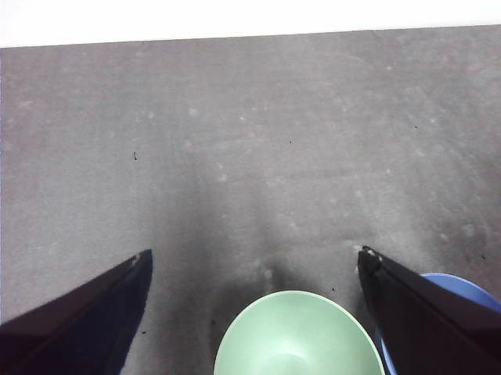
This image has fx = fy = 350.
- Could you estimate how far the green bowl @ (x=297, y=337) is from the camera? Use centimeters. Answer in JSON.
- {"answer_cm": 37.4}
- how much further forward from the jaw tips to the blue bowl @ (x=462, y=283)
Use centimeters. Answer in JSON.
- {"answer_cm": 21.4}
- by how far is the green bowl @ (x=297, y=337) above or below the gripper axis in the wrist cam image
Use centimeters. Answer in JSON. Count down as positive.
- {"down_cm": 20.6}
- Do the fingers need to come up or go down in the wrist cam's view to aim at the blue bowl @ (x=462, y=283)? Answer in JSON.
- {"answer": "down"}
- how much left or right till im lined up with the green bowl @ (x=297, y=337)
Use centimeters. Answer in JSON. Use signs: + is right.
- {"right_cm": 4.3}
